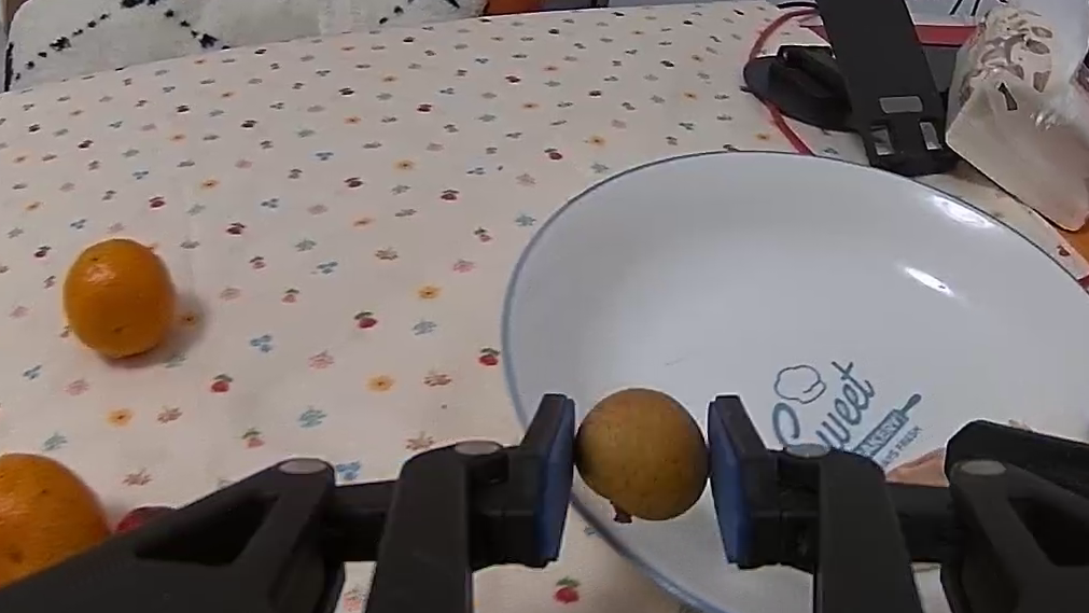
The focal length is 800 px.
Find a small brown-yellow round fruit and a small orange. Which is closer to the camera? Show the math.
Small brown-yellow round fruit: at (639, 440), depth ≈ 13.8 cm
Small orange: at (117, 294), depth ≈ 21.0 cm
Comparison: 13.8 < 21.0
Closer to the camera: small brown-yellow round fruit
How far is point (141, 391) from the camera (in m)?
0.215
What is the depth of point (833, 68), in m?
0.433
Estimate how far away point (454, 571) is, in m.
0.073
